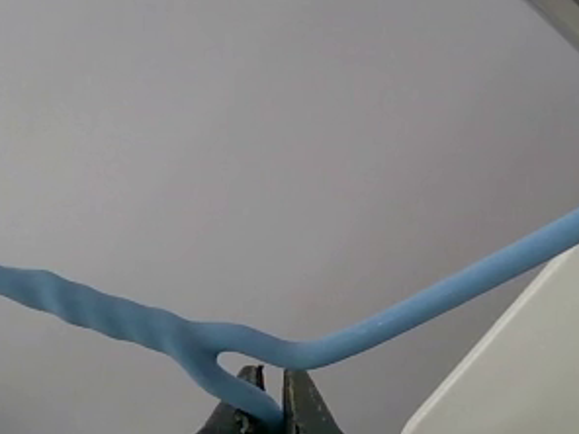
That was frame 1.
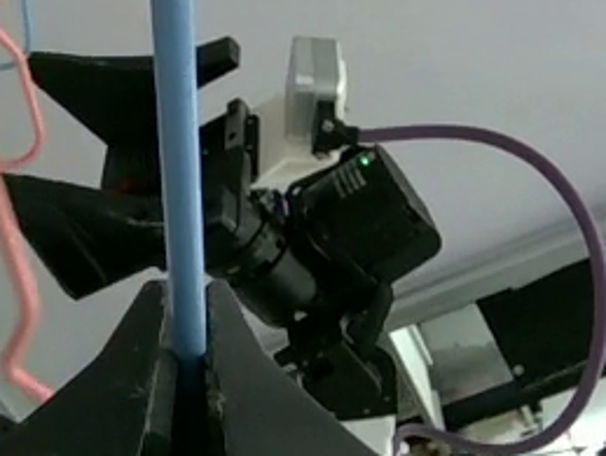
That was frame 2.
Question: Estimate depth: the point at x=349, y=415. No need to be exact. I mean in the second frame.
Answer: Depth: 57 cm.

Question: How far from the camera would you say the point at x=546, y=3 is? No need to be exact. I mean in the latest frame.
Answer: Around 80 cm.

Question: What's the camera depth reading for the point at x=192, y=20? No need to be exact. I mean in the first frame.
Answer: Approximately 64 cm.

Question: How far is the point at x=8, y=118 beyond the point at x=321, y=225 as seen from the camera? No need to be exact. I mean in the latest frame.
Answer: Around 27 cm, I think.

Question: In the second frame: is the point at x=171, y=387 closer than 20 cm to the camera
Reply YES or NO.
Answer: YES

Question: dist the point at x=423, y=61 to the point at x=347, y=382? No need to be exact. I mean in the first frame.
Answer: About 33 cm, straight-line.

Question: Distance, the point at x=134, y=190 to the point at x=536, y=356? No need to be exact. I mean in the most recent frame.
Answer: 70 cm or so.

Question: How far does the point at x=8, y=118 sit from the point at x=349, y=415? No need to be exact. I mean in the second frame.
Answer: It comes to 42 cm.

